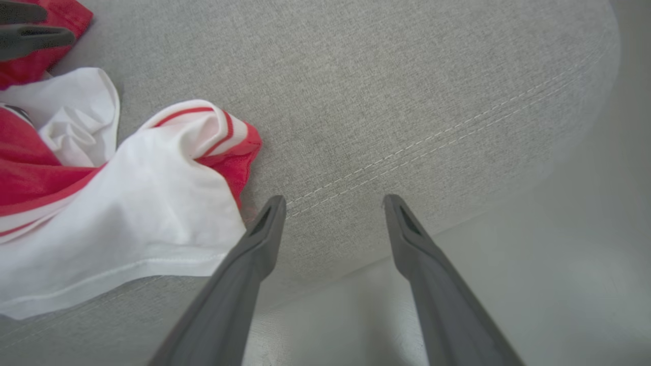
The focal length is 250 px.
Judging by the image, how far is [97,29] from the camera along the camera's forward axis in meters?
0.182

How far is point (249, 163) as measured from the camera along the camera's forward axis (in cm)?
13.1

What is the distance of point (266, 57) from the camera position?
153 millimetres

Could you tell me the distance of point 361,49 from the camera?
0.148 meters

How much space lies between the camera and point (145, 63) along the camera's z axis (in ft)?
0.536

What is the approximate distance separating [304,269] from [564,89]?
7.71 inches

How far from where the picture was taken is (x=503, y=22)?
143 mm

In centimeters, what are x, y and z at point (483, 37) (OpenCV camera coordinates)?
(9.2, -8.4, 14.3)

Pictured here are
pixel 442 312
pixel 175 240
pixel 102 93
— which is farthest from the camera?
pixel 102 93

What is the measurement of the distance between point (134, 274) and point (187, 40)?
0.490 ft

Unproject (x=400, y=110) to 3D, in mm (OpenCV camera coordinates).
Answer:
(42, -41, 144)

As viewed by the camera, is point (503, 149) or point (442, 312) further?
point (503, 149)

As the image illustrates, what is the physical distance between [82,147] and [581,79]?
11.75 inches

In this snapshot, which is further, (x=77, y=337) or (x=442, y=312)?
(x=77, y=337)

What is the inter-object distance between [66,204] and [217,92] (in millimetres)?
95

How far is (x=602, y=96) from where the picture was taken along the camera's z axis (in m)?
0.157

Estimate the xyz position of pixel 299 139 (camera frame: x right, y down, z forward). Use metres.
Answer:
(-0.015, -0.024, 0.145)

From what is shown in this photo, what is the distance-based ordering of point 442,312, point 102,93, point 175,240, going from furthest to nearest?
point 102,93
point 175,240
point 442,312

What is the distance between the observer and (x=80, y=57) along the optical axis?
175 millimetres

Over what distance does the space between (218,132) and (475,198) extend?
0.572 ft

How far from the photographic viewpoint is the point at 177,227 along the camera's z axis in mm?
118

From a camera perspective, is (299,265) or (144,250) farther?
(299,265)

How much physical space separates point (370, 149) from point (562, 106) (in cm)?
12.4
